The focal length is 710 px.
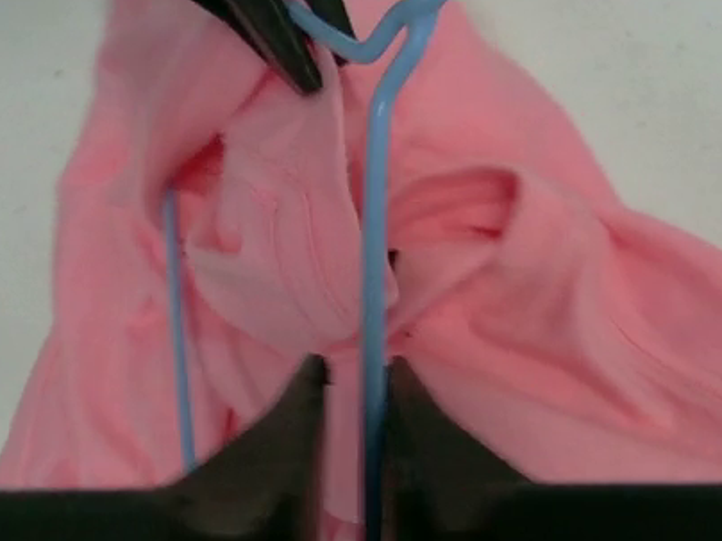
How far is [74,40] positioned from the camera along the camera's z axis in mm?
329

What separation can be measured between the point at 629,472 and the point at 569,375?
0.033 meters

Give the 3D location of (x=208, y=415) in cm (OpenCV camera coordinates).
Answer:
(-5.2, 4.9, 23.8)

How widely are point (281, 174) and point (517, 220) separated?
76mm

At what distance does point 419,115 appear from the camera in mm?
225

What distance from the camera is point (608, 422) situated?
0.704ft

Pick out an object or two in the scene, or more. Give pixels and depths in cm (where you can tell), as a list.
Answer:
- hanger [376, 188]
- t-shirt [638, 349]: 22.0 cm

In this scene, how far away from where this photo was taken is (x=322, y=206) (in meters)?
0.174

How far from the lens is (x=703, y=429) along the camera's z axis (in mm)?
212

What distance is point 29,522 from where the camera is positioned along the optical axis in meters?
0.033

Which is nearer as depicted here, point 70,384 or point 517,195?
point 517,195

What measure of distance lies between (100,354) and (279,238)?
0.366ft

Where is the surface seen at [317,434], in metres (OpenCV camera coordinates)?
(-0.007, 0.025, 0.106)

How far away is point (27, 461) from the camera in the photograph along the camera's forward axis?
259 millimetres

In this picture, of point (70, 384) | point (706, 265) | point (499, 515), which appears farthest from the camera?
point (70, 384)

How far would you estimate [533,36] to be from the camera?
0.950ft

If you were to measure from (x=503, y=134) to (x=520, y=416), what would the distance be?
9.3 cm
